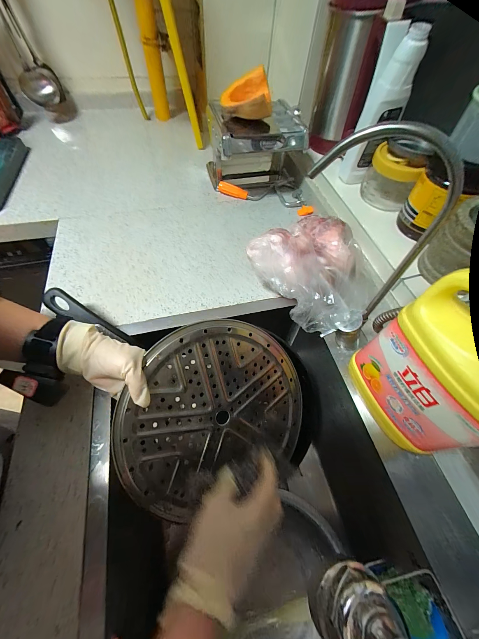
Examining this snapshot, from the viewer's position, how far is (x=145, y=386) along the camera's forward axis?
0.30 m

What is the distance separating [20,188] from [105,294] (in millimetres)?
436

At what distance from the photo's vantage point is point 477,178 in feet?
1.12

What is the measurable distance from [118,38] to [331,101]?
74.0cm

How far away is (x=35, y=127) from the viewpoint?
0.83 metres

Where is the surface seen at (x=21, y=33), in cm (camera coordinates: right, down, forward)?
(-65.0, -85.2, 73.4)

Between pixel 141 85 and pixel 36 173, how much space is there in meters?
0.53

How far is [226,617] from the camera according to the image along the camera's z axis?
8.15 inches

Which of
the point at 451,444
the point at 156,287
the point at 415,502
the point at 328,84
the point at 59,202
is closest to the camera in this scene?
the point at 451,444

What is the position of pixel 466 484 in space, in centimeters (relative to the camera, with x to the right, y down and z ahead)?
(29.7, 21.6, 32.4)

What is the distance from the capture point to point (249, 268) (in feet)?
1.66

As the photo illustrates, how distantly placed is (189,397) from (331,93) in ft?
2.27

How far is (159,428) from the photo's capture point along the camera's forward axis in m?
0.32

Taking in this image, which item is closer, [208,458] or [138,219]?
[208,458]

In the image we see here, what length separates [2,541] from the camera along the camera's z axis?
0.885ft

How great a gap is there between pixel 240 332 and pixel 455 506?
0.36 metres

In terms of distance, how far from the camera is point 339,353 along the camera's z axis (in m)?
0.42

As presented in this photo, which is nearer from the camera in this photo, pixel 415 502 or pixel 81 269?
pixel 415 502

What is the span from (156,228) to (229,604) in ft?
1.99

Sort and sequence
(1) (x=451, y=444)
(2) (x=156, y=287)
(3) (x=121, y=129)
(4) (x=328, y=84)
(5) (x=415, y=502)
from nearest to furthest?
(1) (x=451, y=444) < (5) (x=415, y=502) < (2) (x=156, y=287) < (4) (x=328, y=84) < (3) (x=121, y=129)

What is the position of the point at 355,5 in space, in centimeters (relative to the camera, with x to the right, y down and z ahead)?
(18.6, -50.4, 39.5)

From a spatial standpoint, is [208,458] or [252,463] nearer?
[252,463]

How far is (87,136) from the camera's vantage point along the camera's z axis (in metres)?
0.82
